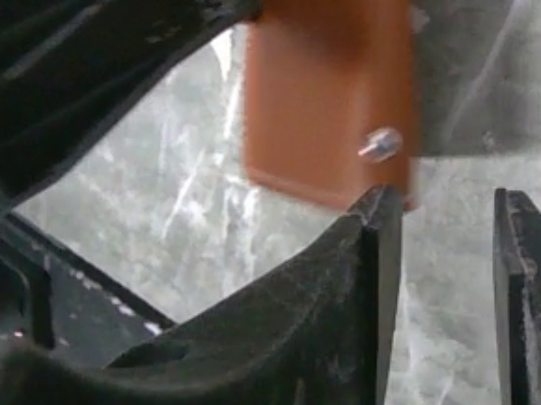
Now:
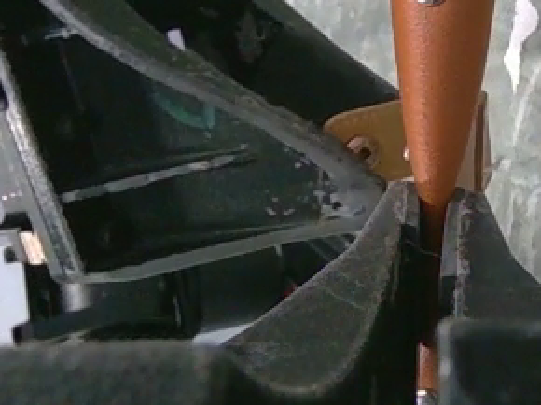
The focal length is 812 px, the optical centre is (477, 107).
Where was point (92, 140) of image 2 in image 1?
moved
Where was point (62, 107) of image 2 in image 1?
moved
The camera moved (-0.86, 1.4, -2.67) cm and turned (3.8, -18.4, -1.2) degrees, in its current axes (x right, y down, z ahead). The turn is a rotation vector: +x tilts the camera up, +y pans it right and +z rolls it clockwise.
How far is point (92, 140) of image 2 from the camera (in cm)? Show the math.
In image 1: it moved, so can't triangulate
Depth by eye ≈ 19.9 cm
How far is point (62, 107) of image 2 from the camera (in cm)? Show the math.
In image 1: it moved, so can't triangulate
Depth by eye ≈ 19.4 cm
